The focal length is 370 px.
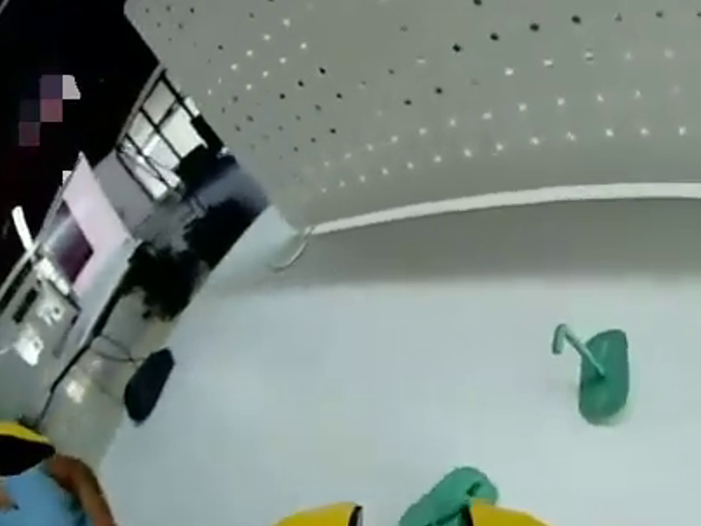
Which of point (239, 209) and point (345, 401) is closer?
point (345, 401)

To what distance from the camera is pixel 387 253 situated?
0.309 meters

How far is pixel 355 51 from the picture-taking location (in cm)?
23.6

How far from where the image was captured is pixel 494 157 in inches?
9.70

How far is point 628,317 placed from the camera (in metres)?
0.142

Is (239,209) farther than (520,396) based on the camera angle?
Yes

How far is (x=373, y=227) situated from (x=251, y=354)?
0.165 m

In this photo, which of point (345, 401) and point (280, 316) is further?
point (280, 316)

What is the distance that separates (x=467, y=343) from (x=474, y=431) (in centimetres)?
5.3

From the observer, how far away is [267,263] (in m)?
0.449

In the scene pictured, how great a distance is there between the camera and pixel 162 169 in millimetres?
5310

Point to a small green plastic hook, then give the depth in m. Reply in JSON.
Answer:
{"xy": [447, 512], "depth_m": 0.118}

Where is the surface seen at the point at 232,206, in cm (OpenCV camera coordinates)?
(-88.0, -44.1, 263.3)

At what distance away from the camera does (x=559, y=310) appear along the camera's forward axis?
0.171 metres

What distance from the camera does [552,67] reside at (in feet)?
0.578

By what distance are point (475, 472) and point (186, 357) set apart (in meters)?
0.374

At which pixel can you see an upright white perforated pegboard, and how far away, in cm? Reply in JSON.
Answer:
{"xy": [578, 60], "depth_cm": 16.3}

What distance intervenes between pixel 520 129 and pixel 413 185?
10.8 cm

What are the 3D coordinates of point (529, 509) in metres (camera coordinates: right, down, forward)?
(0.068, 0.095, 0.108)
